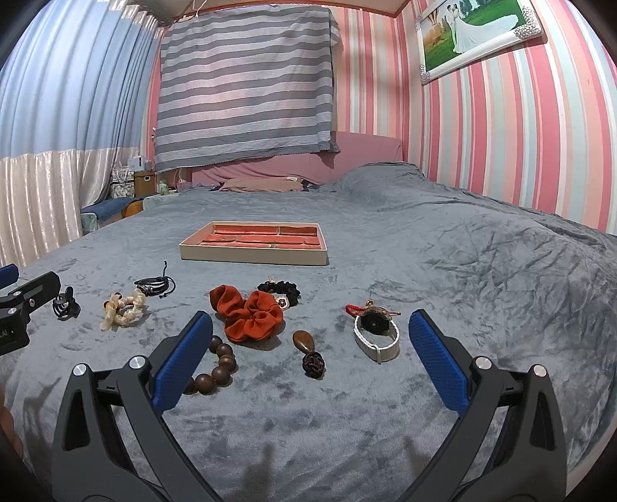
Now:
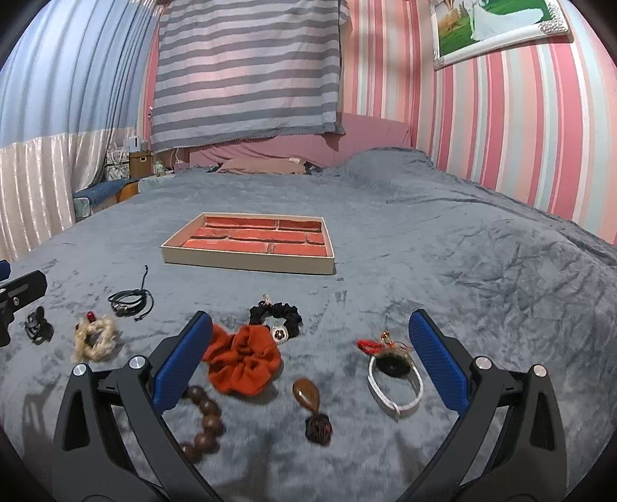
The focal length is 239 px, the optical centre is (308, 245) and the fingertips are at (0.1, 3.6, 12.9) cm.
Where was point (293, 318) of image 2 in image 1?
[293, 292]
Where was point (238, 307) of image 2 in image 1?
[248, 287]
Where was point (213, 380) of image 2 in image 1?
[229, 332]
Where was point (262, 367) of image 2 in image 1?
[268, 316]
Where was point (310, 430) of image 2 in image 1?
[306, 362]
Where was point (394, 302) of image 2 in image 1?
[378, 282]
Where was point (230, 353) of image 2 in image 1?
[243, 309]
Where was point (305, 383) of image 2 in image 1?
[303, 333]
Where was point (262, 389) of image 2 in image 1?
[268, 334]
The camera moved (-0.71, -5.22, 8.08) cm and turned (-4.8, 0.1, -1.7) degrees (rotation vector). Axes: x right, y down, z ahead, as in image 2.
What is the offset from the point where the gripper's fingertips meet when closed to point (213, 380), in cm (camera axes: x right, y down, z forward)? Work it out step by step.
In image 1: (229, 332)
Lens distortion: too large to triangulate
Estimated depth ≈ 19.5 cm
Right of the camera ≈ -9.4 cm
Down from the camera ≈ 13.3 cm
Offset = (right, down, depth) - fingertips = (-9.4, 13.3, 19.5) - (0.1, 3.6, 12.9) = (-9.5, 9.7, 6.6) cm
If I closed now, would that point be between the fingertips? no
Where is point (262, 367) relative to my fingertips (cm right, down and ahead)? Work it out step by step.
In image 1: (268, 316)
Lens distortion: too large to triangulate
Estimated depth ≈ 19.8 cm
Right of the camera ≈ -4.3 cm
Down from the camera ≈ 11.2 cm
Offset = (right, down, depth) - fingertips = (-4.3, 11.2, 19.8) - (0.1, 3.6, 12.9) = (-4.4, 7.6, 6.9) cm
If I closed now, would that point be between the fingertips? no
